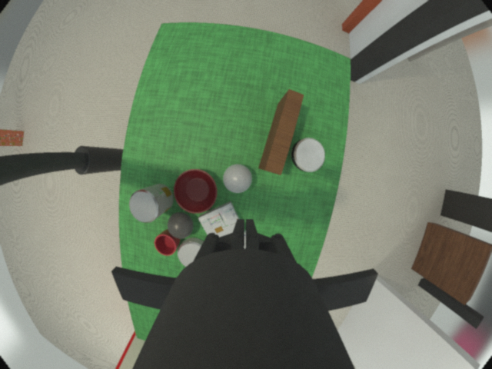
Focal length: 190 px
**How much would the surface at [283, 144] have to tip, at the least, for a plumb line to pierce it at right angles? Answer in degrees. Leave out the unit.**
0

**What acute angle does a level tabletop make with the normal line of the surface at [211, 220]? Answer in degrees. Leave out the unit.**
90

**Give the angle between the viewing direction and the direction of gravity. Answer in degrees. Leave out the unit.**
8

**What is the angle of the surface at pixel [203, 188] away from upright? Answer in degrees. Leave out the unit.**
90

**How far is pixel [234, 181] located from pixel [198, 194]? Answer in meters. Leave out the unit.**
0.114

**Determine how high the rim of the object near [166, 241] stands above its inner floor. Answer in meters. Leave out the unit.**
0.041

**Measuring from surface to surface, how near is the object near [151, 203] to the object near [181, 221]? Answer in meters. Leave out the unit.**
0.017

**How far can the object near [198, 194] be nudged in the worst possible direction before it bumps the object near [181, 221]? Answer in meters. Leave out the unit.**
0.010

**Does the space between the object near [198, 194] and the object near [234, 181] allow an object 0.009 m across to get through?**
yes

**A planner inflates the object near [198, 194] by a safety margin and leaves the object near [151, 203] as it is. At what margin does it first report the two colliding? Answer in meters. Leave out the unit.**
0.015

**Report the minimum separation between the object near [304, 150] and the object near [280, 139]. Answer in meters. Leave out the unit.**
0.034

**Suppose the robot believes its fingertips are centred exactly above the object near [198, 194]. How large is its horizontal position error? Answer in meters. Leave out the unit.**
0.103

